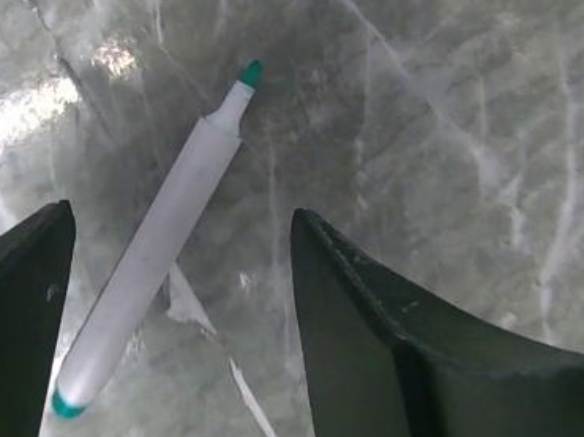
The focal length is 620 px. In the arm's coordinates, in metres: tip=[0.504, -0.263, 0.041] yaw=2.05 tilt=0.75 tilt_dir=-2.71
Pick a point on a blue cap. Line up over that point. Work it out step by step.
Blue cap: at (62, 407)
Spot straight below the gripper: (181, 201)
Error right in the image ≈ -0.033 m
Error up in the image ≈ -0.059 m
Image right, in the arm's axes = (cos(yaw), sin(yaw)) = (cos(2.05), sin(2.05)) = (-0.461, 0.887)
Image up, in the arm's axes = (-sin(yaw), cos(yaw)) = (-0.887, -0.461)
Move = error right * image right + error up * image up = -0.033 * (-0.461, 0.887) + (-0.059) * (-0.887, -0.461) = (0.068, -0.002) m
Goal = tip + move = (0.504, -0.263) + (0.068, -0.002) = (0.572, -0.265) m
Distance to move = sqrt(0.068^2 + (-0.002)^2) = 0.068 m
Lined up already (within 0.02 m)? 0.068 >= 0.02, so no
